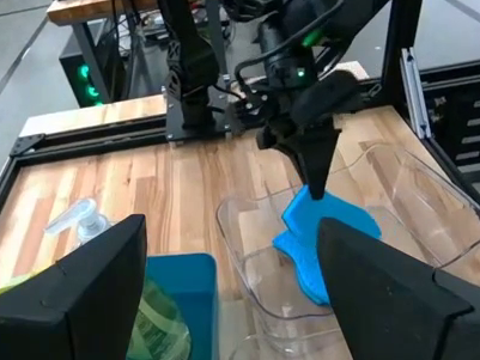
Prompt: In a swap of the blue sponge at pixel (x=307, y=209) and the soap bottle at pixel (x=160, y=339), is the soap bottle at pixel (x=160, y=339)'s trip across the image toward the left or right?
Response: Right.

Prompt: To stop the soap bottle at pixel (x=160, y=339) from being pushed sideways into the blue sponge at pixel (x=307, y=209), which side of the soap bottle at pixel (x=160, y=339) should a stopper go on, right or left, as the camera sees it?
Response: Right.

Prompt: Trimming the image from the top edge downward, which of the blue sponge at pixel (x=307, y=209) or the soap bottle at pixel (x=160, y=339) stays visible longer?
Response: The soap bottle.

